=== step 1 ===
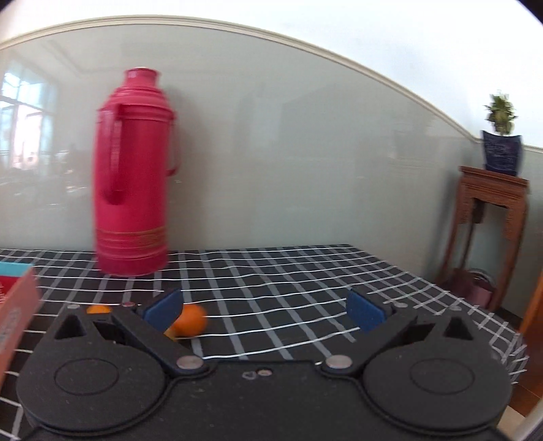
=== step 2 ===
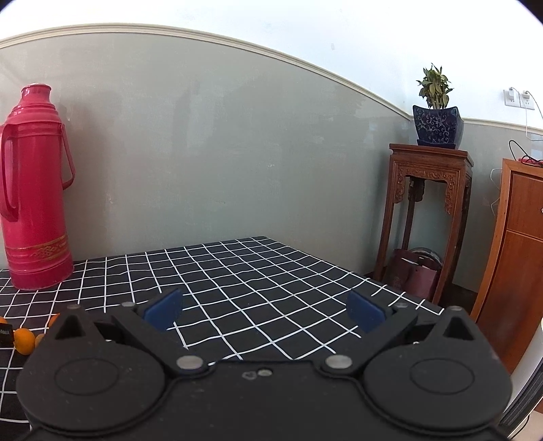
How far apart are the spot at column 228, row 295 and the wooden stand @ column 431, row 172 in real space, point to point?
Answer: ~30.4 in
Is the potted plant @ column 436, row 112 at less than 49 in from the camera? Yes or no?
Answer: yes
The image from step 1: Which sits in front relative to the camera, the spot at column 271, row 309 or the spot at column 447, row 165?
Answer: the spot at column 271, row 309
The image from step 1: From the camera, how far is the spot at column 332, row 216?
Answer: ~26.7 in
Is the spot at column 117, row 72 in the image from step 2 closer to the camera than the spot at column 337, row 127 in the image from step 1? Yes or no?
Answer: yes
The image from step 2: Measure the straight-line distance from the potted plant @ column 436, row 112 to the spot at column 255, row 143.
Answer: ~26.3 in
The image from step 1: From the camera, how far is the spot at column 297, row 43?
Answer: ~20.3 in
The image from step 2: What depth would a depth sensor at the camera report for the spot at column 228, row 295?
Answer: ~14.5 in
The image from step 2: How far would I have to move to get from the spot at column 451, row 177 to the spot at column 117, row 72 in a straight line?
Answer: ~38.9 in
